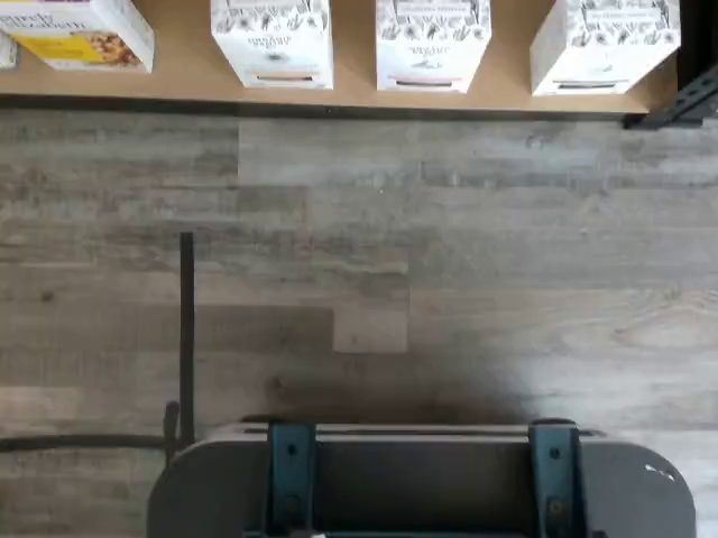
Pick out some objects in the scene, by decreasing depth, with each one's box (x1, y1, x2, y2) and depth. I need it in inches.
- white tea box: [0, 33, 17, 71]; 34.8 in
- white yellow food box: [0, 0, 155, 72]; 30.6 in
- white tea box: [211, 0, 333, 90]; 29.4 in
- white tea box: [376, 0, 491, 93]; 28.7 in
- white tea box: [530, 0, 681, 95]; 28.3 in

